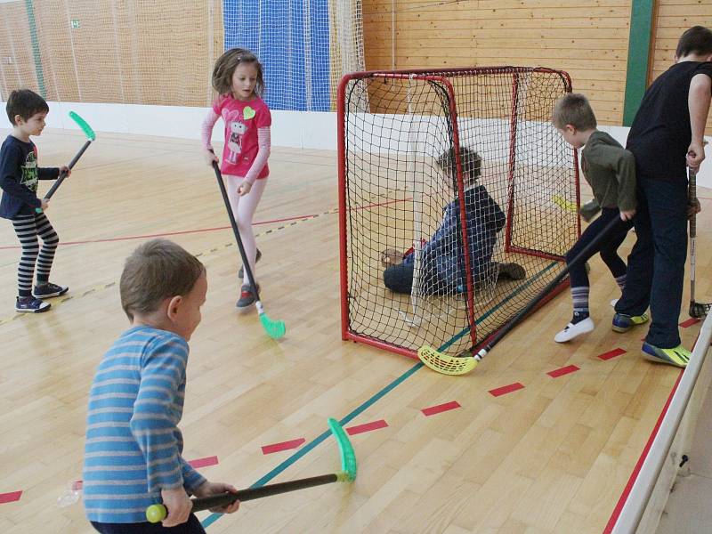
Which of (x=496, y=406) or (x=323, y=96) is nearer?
(x=496, y=406)

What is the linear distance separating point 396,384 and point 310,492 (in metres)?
0.75

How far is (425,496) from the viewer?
1.97m

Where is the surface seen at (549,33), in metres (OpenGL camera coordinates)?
(2.23, 2.69, -7.49)

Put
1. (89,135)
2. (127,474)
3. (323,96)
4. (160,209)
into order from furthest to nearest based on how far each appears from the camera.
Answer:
(323,96) → (160,209) → (89,135) → (127,474)

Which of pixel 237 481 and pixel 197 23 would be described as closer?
pixel 237 481

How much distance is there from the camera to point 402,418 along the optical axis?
2396mm

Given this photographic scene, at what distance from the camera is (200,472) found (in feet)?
6.95

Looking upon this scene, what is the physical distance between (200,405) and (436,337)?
116cm

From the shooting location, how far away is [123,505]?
1.17 m

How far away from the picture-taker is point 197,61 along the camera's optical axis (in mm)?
10570

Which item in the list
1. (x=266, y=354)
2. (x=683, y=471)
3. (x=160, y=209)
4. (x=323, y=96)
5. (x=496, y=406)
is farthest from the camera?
(x=323, y=96)

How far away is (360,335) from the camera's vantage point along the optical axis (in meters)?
3.06

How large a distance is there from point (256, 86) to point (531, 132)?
2551 mm

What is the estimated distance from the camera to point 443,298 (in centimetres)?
352

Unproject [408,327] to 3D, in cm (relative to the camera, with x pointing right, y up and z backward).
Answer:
(26, -30, -322)

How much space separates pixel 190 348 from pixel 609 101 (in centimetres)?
596

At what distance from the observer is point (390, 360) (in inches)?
113

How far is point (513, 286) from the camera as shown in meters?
3.70

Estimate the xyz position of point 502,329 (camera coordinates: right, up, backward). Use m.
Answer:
(0.65, -0.28, -2.90)

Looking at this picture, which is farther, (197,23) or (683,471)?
(197,23)

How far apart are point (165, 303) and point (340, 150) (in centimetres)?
168

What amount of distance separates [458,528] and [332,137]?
7.54 metres
